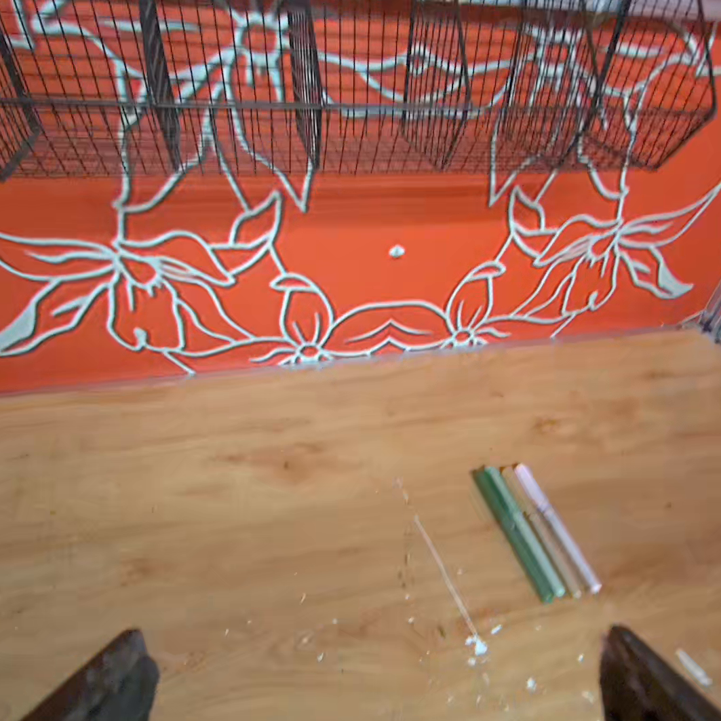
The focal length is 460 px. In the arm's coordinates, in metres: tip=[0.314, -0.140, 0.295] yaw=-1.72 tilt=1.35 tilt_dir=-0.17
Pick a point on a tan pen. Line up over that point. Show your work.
Tan pen: pixel (533, 515)
Where the gripper would land: below the picture
Offset right in the picture ≈ 0.185 m
Offset up in the picture ≈ 0.236 m
Picture right, in the arm's axes = (cos(yaw), sin(yaw)) = (cos(-1.72), sin(-1.72)) = (-0.149, -0.989)
Picture up, in the arm's axes = (-sin(yaw), cos(yaw)) = (0.989, -0.149)
Move = offset right · picture right + offset up · picture up = 0.185 · (-0.149, -0.989) + 0.236 · (0.989, -0.149) = (0.206, -0.218) m
New position = tip + move = (0.314, -0.140) + (0.206, -0.218) = (0.520, -0.358) m
Length of the move = √(0.206² + (-0.218)²) = 0.300 m
Lined up to begin with (within 0.02 m)? 0.300 ≥ 0.02, so no
